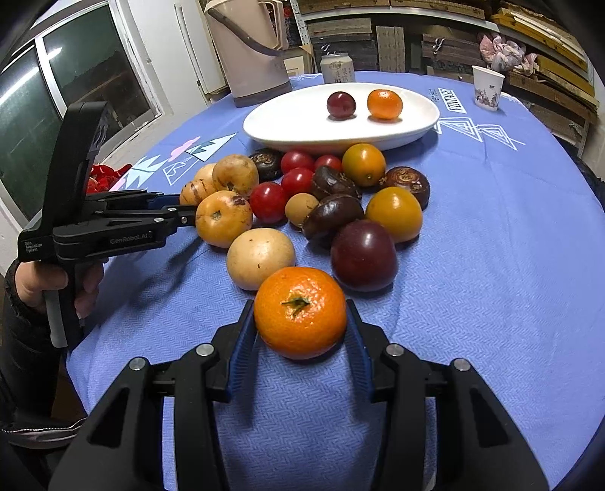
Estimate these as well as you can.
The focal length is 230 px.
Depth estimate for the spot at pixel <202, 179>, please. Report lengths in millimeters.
213 mm
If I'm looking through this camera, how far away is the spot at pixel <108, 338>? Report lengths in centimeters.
14.6 cm
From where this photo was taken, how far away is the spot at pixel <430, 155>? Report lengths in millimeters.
205 mm
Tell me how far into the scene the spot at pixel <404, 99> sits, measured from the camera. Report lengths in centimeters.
27.3 cm
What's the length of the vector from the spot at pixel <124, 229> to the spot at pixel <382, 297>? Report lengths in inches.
6.4 in
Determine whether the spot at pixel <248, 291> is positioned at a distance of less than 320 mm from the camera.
Yes
